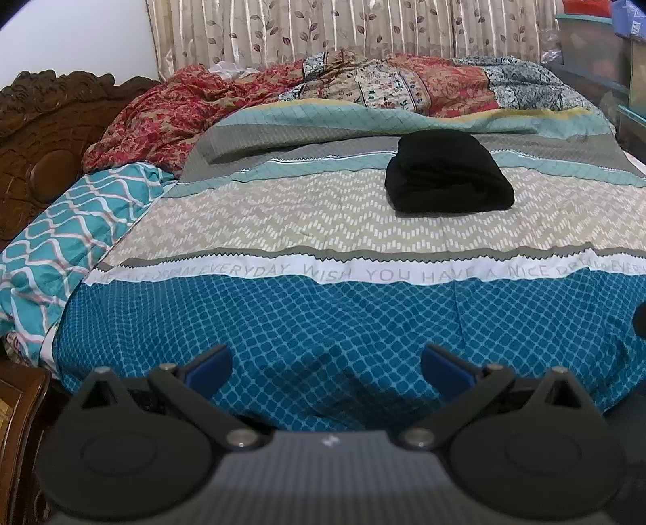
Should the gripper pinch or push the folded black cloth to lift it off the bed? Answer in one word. Pinch
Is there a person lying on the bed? No, nobody is on it.
The crumpled red floral quilt at (169, 117) is how far from the camera? Report lengths in m. Reply in plain English. Close to 0.763 metres.
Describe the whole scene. A bed with a carved dark wooden headboard is spread with a patterned cover in blue, grey and white, and a folded black cloth lies on top. A crumpled red floral fabric and a teal and white patterned pillow are also on the bed. Behind it are light patterned curtains and some stacked plastic containers, and a dark two-fingered gripper is in the foreground.
